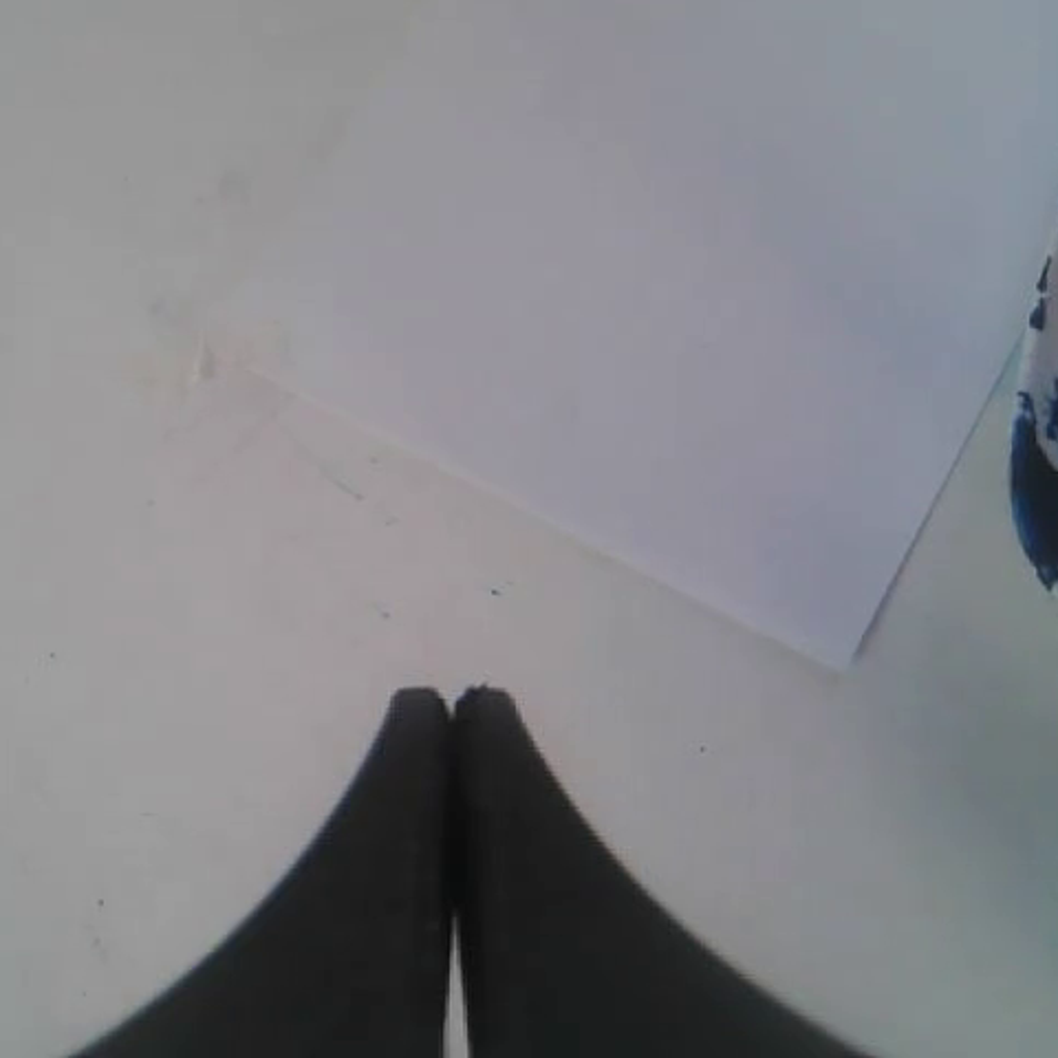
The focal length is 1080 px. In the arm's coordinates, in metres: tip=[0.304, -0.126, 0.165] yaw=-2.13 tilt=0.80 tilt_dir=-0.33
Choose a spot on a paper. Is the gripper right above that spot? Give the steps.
Paper: pixel (682, 270)
Going straight down, the gripper lands at: (586, 870)
Error right in the picture ≈ 0.036 m
Error up in the picture ≈ 0.163 m
Picture right, in the arm's axes = (cos(yaw), sin(yaw)) = (cos(-2.13), sin(-2.13)) = (-0.531, -0.848)
Picture up, in the arm's axes = (-sin(yaw), cos(yaw)) = (0.848, -0.531)
Move = error right × picture right + error up × picture up = 0.036 × (-0.531, -0.848) + 0.163 × (0.848, -0.531) = (0.119, -0.117) m
New position = tip + move = (0.304, -0.126) + (0.119, -0.117) = (0.423, -0.243) m
Distance to move = √(0.119² + (-0.117)²) = 0.167 m
Lined up (within 0.02 m)? 0.167 ≥ 0.02, so no
